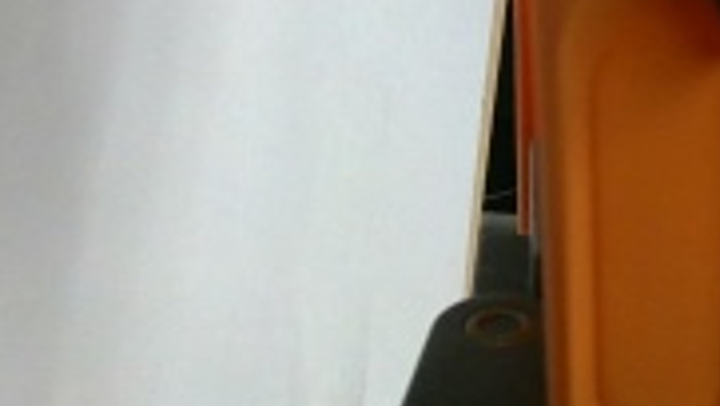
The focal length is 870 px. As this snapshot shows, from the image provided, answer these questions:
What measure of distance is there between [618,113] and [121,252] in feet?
0.633

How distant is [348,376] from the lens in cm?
35.1

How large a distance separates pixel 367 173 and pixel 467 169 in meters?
0.133

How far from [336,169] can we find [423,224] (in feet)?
0.331

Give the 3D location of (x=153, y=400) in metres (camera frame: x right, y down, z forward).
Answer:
(-0.051, 0.050, 0.241)

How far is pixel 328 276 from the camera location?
1.067ft

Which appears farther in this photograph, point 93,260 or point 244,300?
point 244,300

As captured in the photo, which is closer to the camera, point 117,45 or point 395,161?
point 117,45

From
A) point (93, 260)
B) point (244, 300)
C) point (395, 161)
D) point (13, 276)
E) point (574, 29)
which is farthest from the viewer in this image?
point (395, 161)

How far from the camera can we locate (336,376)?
1.119 feet

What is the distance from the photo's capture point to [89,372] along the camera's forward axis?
8.59 inches

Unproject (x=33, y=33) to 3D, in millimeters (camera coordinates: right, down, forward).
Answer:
(-65, -35, 190)

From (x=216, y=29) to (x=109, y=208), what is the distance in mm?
59

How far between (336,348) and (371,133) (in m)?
0.084

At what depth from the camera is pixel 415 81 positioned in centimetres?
38.5

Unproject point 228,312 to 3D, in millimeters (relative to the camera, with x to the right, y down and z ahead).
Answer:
(-36, 31, 268)

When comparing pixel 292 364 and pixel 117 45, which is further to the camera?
pixel 292 364

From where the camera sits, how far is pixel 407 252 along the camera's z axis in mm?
399

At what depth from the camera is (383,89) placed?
1.166ft

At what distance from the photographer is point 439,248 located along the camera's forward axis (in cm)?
43.7

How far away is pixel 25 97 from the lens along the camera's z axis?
0.190 m

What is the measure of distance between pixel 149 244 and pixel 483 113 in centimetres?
29.1

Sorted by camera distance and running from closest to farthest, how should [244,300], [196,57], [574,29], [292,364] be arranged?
[574,29] < [196,57] < [244,300] < [292,364]
